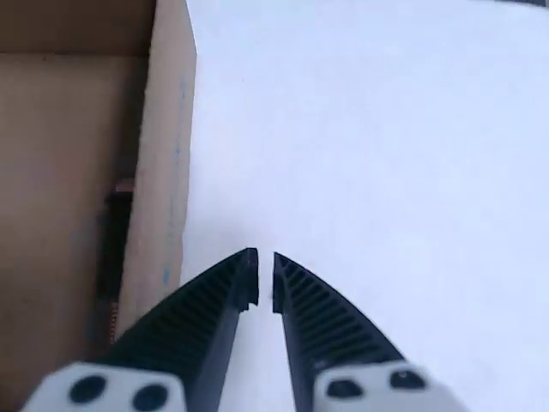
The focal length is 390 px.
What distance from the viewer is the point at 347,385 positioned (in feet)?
0.254

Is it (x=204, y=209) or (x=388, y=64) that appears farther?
(x=388, y=64)

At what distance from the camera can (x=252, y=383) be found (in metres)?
0.171

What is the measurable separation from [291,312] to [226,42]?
0.179 meters

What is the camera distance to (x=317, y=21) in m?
0.239

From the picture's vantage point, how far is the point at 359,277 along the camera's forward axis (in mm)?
193

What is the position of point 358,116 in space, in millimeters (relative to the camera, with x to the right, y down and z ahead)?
(43, -51, 221)

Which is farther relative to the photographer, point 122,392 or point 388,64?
point 388,64

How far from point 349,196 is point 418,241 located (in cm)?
4.2

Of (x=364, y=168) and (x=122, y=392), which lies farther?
(x=364, y=168)

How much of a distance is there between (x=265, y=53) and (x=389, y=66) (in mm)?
74

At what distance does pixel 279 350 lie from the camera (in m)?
0.176

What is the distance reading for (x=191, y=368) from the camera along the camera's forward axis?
84mm

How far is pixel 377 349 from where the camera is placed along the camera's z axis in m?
0.088

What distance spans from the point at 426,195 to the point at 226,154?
110mm

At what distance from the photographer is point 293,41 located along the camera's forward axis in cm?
23.3

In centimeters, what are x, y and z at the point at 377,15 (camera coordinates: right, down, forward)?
(5.9, -11.9, 24.3)
